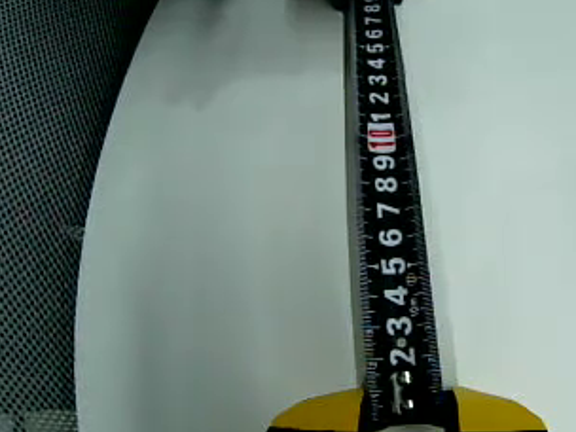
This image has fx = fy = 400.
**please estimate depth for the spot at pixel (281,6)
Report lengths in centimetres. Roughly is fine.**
20 centimetres

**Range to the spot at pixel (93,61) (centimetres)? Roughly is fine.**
24 centimetres

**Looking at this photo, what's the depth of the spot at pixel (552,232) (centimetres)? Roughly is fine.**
13 centimetres

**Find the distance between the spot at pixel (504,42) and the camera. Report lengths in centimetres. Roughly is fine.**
16 centimetres

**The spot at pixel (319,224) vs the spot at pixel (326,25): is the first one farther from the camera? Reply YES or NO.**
NO

